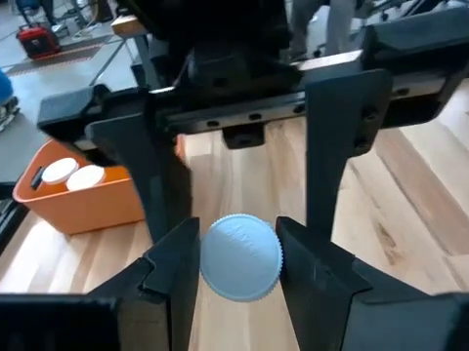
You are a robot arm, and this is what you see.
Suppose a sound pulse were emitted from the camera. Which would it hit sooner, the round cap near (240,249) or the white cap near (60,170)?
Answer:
the round cap
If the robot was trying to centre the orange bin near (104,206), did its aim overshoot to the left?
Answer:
no
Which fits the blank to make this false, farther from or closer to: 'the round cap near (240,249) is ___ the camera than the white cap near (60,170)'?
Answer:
farther from
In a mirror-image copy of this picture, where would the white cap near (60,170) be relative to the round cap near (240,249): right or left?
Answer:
right
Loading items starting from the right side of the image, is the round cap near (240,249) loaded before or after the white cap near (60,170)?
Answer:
before
